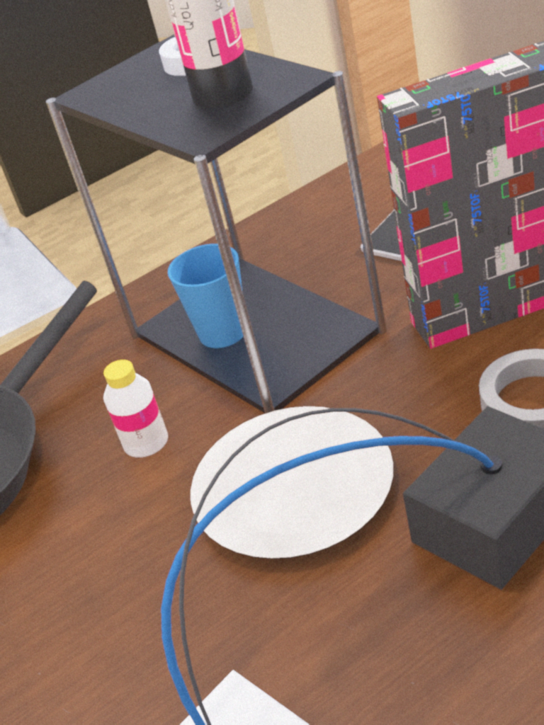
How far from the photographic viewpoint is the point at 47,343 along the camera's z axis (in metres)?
1.231

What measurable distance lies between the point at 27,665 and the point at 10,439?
311mm

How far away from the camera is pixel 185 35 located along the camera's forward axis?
3.179ft

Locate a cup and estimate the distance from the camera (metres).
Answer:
[208, 297], 1.174 metres

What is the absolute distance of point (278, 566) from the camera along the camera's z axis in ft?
3.208

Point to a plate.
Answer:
(298, 494)

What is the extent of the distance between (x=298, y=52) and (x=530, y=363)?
1349 mm

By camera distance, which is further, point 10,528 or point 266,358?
point 266,358

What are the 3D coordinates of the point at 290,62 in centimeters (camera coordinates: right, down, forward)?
(1.9, -29.6, 105.4)

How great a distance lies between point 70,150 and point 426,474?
516mm

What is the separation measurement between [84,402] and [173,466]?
0.170 metres

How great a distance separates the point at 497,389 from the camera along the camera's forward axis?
1086 millimetres

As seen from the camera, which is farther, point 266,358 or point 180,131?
point 266,358

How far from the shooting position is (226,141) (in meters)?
0.953

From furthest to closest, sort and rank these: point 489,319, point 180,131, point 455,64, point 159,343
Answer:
1. point 455,64
2. point 159,343
3. point 489,319
4. point 180,131

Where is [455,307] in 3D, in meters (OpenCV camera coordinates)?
(0.197, -0.059, 1.144)

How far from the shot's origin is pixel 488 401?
105.2 cm

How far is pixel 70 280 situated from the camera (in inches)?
126.00

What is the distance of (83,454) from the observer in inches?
45.31
